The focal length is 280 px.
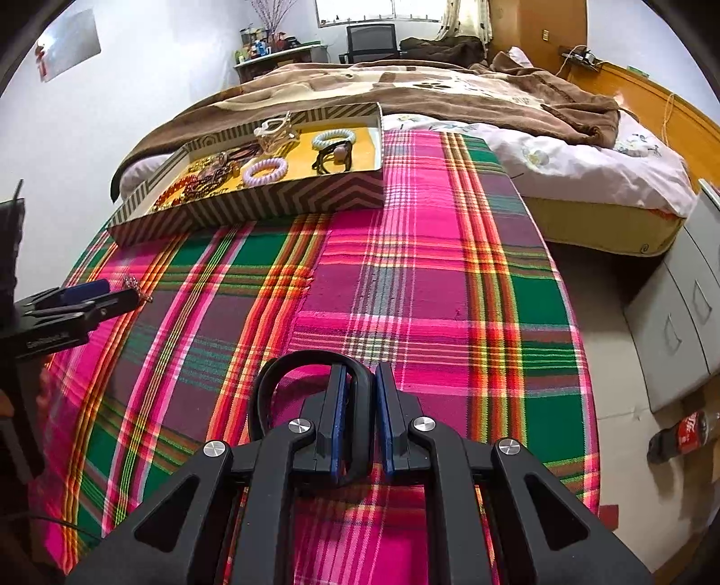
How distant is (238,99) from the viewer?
669mm

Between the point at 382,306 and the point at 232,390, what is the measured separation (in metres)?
0.10

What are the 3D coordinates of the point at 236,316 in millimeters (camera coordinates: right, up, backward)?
(-77, -9, -163)

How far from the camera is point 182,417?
0.405 feet

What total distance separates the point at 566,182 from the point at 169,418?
0.70m

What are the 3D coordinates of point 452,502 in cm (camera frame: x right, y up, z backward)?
(2.1, -4.4, -4.6)

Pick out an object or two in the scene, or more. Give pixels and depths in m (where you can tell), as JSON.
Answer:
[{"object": "tray", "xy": [270, 205], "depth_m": 0.207}, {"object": "black band", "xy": [275, 383]}, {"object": "cola bottle", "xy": [684, 439]}]

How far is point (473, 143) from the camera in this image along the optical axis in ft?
0.93

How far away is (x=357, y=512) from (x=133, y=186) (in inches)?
36.03

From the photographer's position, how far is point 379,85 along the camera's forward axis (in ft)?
2.40

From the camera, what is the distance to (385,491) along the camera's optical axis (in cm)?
9.8

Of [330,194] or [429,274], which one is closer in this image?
[429,274]

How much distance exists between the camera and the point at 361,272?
0.17 metres

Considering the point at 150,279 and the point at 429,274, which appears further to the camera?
the point at 150,279

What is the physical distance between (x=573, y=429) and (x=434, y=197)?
0.649ft

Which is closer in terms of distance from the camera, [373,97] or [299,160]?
[299,160]

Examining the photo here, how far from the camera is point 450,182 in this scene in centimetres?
22.7

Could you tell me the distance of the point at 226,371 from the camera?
0.14 meters
